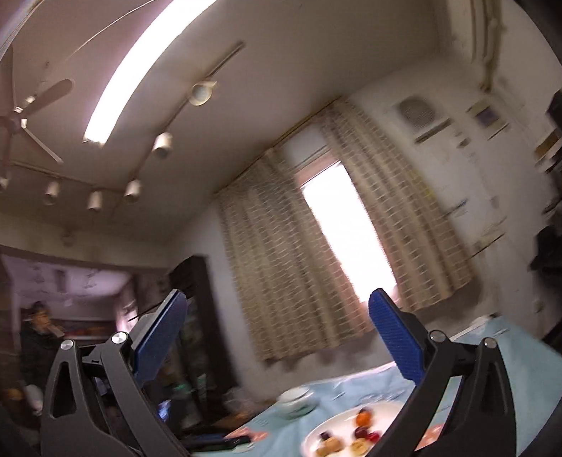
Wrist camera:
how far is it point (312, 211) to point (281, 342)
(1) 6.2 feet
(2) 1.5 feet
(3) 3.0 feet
(3) 3.0 feet
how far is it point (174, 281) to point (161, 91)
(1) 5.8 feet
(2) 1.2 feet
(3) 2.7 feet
(1) 5.8 feet
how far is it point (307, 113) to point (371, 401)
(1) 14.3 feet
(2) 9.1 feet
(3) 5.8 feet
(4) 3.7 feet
(3) 5.8 feet
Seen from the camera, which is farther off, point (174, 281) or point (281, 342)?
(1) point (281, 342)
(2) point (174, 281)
(2) point (174, 281)
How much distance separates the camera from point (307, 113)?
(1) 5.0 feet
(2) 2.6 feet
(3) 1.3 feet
(1) 5.0 feet
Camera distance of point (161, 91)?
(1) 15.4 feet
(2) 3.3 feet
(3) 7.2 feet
(2) 3.3 feet
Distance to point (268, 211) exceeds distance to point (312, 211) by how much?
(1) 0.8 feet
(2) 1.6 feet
(1) 0.8 feet
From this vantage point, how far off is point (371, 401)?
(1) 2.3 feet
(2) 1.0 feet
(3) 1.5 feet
(3) 1.5 feet
